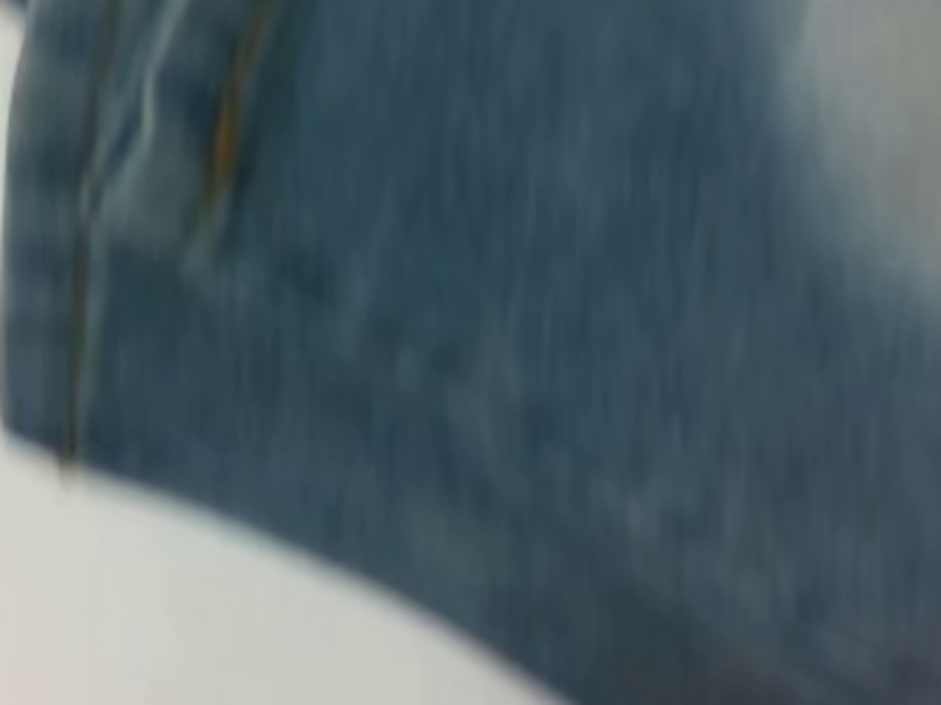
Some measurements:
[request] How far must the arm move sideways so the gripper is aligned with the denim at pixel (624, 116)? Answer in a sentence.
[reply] The lateral move that lines the hand up with the denim at pixel (624, 116) is 4.3 centimeters right.
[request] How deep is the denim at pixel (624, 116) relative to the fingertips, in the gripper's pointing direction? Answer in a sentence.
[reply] Moving straight along its axis, the tool tip reaches the level of the denim at pixel (624, 116) after 16.4 centimeters.
